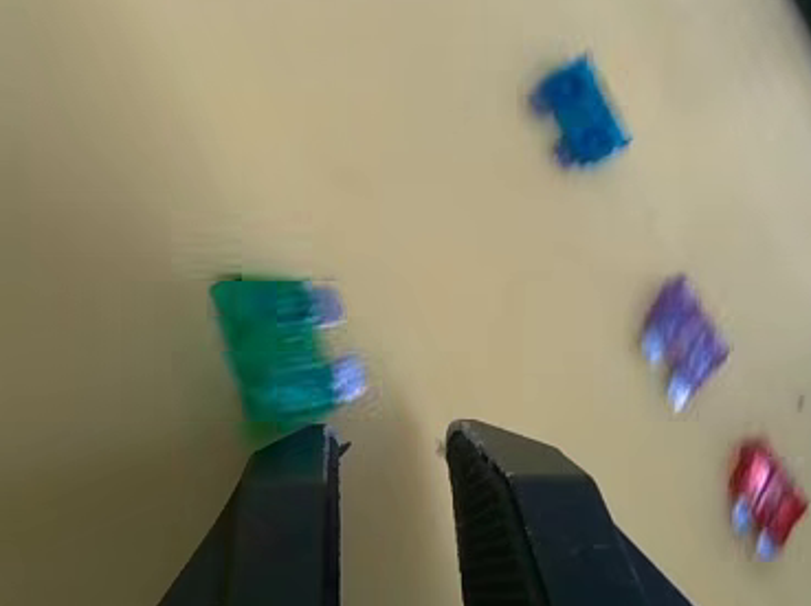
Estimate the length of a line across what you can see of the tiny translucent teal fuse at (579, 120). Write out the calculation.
True size ≈ 1.7 cm
Opposite edges: (554, 72), (601, 161)
Size in the image = sqrt((601 - 554)^2 + (161 - 72)^2) = 101 px
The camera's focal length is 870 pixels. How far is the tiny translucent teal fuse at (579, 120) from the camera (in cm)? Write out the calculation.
Depth = focal length * true size / size in the image = 870 * 1.7 / 101 = 14.6 cm
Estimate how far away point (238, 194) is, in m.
0.109
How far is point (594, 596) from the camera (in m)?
0.065
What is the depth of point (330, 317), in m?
0.111
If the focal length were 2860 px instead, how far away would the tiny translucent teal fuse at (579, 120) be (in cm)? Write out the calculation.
Depth = focal length * true size / size in the image = 2860 * 1.7 / 101 = 48.1 cm
